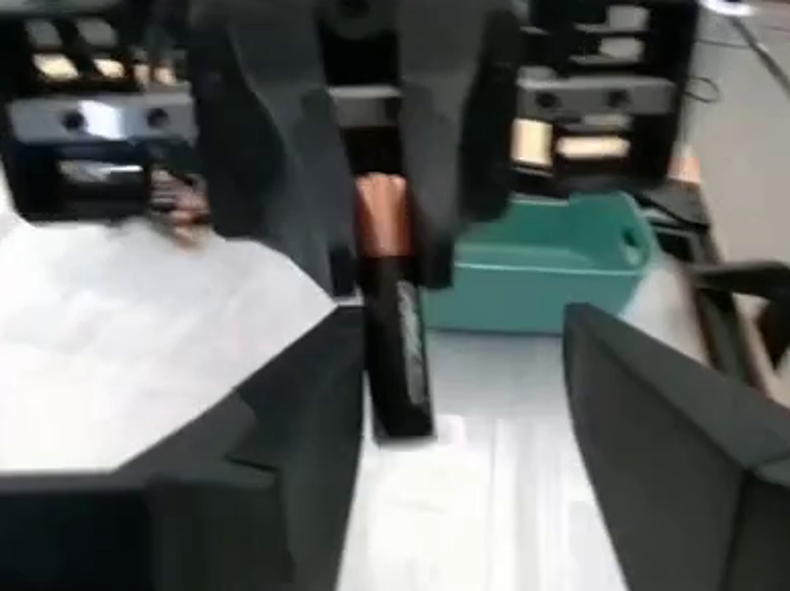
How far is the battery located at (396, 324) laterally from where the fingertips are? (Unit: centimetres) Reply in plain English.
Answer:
Lining my fingers up with the battery located at (396, 324) takes a sideways move of 1.1 cm left.
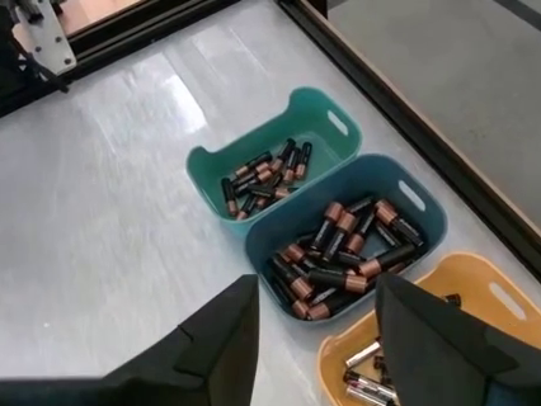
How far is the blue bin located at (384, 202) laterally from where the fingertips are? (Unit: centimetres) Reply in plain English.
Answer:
Lining my fingers up with the blue bin located at (384, 202) takes a sideways move of 8.5 cm right.
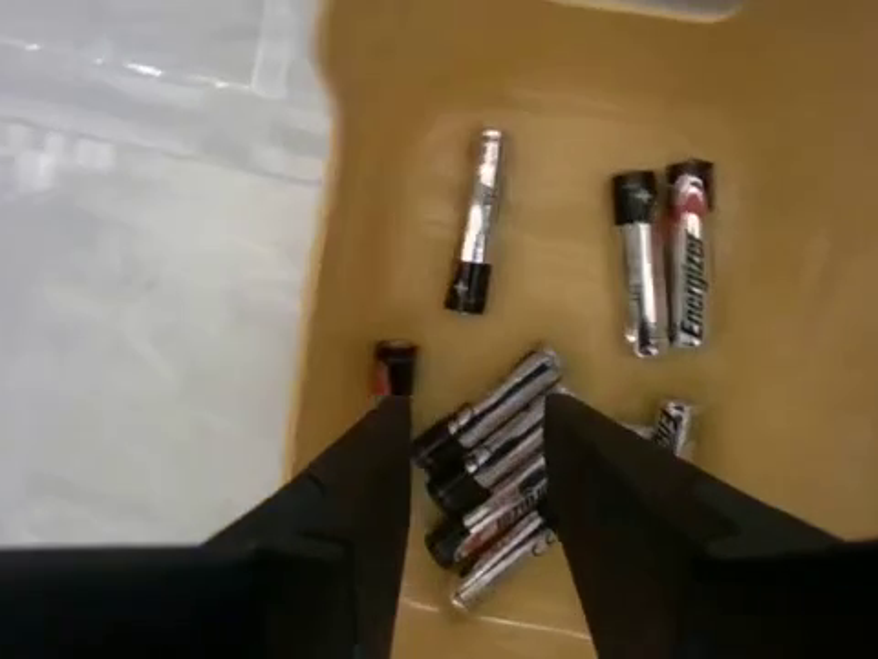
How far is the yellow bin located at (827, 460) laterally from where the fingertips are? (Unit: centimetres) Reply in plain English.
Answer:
Lining my fingers up with the yellow bin located at (827, 460) takes a sideways move of 6.8 cm right.
